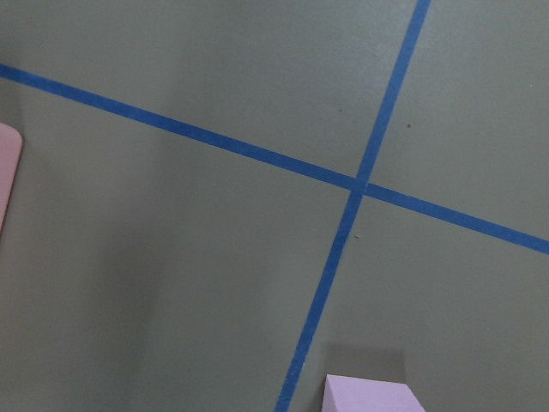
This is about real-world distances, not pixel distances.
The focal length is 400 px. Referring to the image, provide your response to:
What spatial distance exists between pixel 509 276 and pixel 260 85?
0.802 ft

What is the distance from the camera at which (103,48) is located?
1.001 ft

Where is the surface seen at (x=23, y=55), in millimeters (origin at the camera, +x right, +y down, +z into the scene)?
(-194, -116, 305)

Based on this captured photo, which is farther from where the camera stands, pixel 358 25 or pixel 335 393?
pixel 358 25

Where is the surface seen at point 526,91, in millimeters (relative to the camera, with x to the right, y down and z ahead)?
(195, -88, 306)

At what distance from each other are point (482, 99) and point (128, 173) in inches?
11.02

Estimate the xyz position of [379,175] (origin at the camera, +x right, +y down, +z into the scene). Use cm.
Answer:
(8.1, -2.3, 30.6)

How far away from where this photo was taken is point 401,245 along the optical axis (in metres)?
0.307

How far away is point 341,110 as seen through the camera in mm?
306

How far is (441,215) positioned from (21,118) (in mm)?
334

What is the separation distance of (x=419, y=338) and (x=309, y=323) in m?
0.086

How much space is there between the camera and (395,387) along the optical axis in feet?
0.980

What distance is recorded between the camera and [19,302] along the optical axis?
0.304 meters

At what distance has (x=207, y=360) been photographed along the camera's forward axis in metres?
0.306

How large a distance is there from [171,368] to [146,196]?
134 mm

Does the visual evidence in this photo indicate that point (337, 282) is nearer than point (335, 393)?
No

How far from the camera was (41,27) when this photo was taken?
1.001ft

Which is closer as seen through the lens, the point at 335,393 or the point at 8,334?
the point at 335,393

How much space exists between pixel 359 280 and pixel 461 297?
0.080 m

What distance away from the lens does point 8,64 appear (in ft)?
1.000

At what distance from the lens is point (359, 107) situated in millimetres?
306
